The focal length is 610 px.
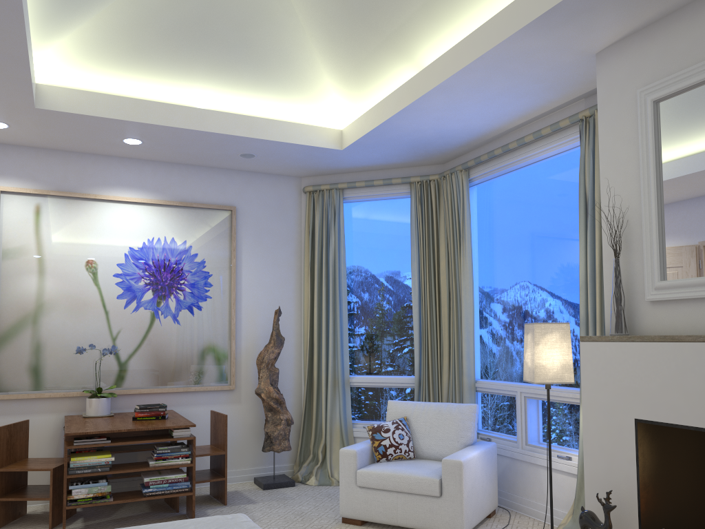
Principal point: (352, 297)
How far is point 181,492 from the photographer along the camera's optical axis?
3760mm

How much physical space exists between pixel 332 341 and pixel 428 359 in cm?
79

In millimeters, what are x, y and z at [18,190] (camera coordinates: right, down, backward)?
(-2329, -744, -4249)

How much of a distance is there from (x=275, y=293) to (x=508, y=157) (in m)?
2.13

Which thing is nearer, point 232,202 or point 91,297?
point 91,297

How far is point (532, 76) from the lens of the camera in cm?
321

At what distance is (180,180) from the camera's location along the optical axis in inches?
187

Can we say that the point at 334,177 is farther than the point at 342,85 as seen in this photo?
Yes

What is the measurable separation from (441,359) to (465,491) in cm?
143

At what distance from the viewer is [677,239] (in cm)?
253

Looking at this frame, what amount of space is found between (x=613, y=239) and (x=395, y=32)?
5.59ft

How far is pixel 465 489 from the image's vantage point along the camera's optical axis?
338cm

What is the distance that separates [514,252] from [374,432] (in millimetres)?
1540

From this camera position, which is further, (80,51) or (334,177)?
(334,177)

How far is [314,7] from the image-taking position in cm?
364

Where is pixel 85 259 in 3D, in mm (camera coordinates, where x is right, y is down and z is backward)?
(-1940, -275, -4421)

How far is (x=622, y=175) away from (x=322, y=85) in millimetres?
2240

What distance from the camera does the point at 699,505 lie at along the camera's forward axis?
8.97 ft

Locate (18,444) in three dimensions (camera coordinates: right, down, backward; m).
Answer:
(-2.13, 0.94, -3.90)

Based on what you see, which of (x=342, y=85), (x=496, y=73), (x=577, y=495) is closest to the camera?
(x=496, y=73)

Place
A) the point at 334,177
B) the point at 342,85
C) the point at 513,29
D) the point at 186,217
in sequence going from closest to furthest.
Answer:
the point at 513,29
the point at 342,85
the point at 186,217
the point at 334,177

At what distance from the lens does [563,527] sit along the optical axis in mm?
3438

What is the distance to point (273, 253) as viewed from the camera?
16.6ft
